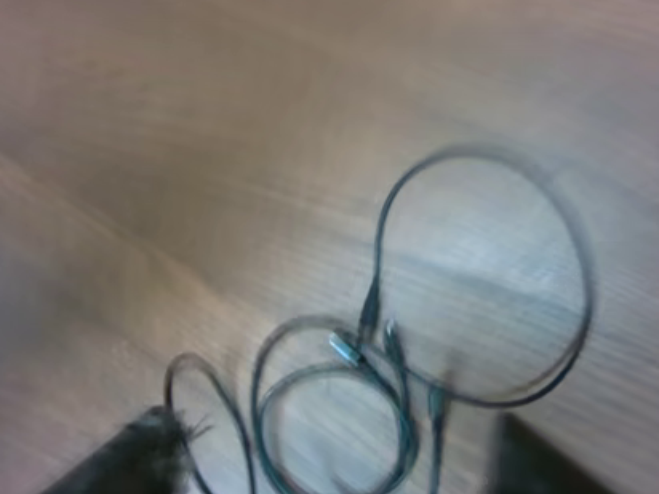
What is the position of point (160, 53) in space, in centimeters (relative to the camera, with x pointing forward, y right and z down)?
(45.6, -14.7, -16.9)

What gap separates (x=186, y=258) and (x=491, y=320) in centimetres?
24.7

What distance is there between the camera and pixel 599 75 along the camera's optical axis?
0.364m

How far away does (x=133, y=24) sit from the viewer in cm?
46.5

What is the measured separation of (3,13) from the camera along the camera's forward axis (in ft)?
1.650

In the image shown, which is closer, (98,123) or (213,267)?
(213,267)

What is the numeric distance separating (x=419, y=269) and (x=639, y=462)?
19.4 cm

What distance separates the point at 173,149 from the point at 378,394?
26.2cm

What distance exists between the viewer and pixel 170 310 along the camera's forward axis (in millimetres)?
432

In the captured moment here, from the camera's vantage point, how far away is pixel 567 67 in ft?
1.214

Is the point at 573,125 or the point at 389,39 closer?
the point at 573,125

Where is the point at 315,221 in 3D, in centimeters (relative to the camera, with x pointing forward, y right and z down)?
(40.7, -1.0, -2.0)

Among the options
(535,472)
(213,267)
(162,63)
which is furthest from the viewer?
(162,63)

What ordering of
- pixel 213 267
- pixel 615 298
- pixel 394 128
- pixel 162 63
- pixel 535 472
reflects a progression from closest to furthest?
pixel 535 472
pixel 615 298
pixel 394 128
pixel 213 267
pixel 162 63

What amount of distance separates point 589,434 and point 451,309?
0.405ft

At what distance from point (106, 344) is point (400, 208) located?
0.272 m

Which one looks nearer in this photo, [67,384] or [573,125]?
[573,125]

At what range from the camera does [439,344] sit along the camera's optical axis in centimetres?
37.5

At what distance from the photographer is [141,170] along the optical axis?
1.476 ft

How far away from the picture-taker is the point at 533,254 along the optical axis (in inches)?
14.35

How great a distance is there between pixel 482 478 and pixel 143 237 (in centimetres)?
32.6

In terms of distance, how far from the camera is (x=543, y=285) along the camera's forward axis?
0.361 meters

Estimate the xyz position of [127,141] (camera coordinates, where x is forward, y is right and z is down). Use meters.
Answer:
(0.456, -0.176, -0.092)
